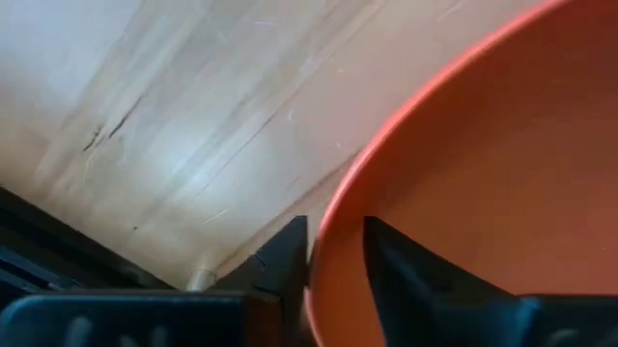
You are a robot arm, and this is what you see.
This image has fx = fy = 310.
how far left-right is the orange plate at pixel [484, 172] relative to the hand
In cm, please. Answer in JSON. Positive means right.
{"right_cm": 4.9}
